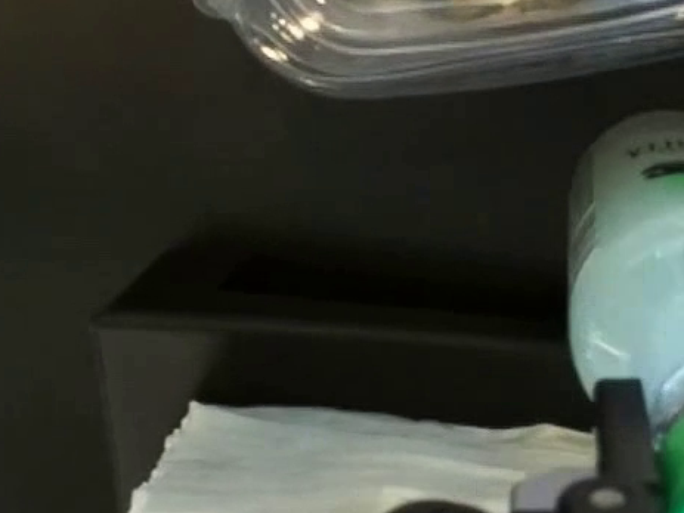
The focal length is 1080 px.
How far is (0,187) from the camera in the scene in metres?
0.341

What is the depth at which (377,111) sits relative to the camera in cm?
30.8

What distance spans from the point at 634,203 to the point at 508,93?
100 mm

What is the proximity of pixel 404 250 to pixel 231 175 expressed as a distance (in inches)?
2.11

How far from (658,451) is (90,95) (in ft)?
0.724

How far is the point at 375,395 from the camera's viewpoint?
11.54 inches

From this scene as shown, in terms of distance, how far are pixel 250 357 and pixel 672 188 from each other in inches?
5.18

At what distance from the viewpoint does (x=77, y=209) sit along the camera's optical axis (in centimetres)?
33.8

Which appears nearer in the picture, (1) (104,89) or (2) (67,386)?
(1) (104,89)

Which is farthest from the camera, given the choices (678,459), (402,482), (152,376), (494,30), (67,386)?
(67,386)

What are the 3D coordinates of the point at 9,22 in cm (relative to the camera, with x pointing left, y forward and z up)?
(8.9, 32.4, 6.3)

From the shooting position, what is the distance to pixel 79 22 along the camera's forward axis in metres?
0.319

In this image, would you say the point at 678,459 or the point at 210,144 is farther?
the point at 210,144

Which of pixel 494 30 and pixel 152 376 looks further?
pixel 152 376

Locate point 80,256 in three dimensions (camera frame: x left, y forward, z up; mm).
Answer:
(76, 343, -1)

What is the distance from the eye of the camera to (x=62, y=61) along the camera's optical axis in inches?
12.74

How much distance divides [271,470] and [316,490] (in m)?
0.014

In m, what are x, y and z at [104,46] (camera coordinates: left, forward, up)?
(0.064, 0.320, 0.057)

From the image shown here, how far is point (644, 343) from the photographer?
0.177 metres

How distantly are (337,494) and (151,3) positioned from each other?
0.475 ft

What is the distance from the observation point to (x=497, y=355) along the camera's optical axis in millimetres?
283

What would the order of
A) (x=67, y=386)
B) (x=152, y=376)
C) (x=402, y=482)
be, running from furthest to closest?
(x=67, y=386) → (x=152, y=376) → (x=402, y=482)

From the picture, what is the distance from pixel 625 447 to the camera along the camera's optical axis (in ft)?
0.449
